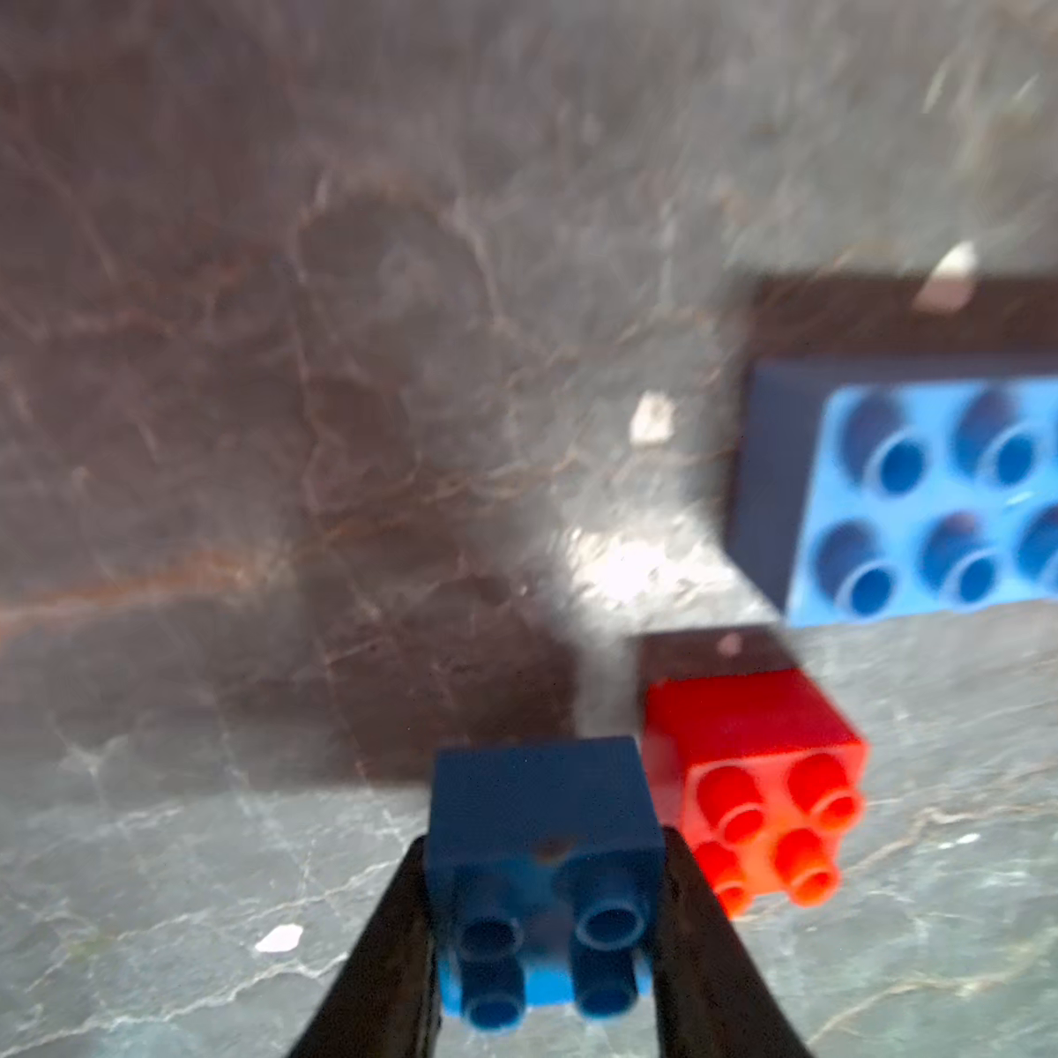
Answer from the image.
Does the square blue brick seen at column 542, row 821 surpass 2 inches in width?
no

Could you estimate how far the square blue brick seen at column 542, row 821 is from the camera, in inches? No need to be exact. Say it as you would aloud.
three inches

